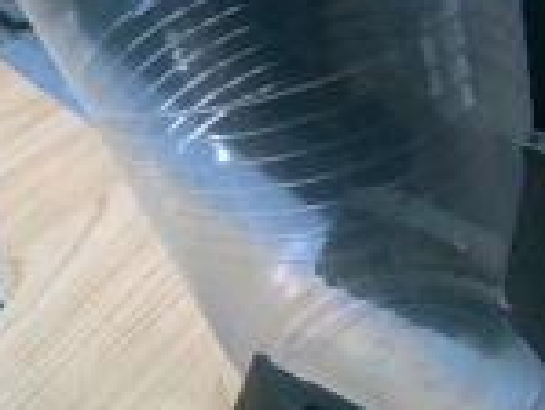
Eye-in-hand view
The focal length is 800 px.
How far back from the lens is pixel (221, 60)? About 0.092 meters.
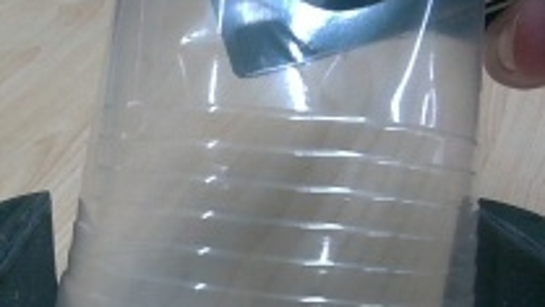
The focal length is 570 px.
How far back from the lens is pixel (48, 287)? About 0.088 meters.
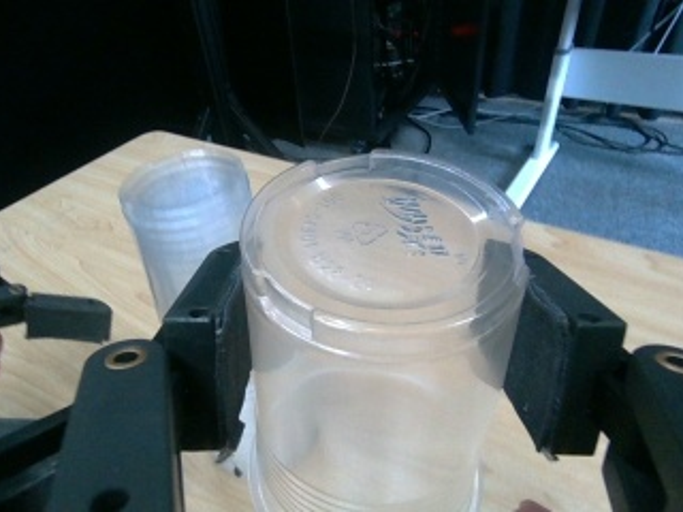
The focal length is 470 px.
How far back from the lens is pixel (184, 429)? About 0.076 meters.
